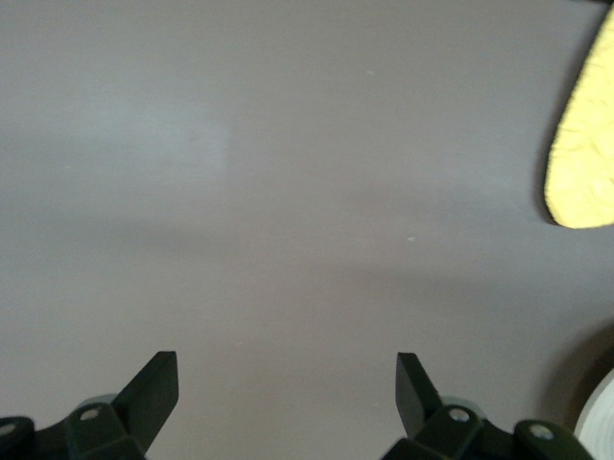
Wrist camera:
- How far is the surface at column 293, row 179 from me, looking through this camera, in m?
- 0.400 m
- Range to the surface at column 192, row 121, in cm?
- 39.2 cm
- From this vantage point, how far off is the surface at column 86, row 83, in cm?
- 38.8 cm
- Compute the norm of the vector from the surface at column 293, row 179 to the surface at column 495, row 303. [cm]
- 26.7 cm
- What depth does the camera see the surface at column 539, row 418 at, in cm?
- 44.3 cm
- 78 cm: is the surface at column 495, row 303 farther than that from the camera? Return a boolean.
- false
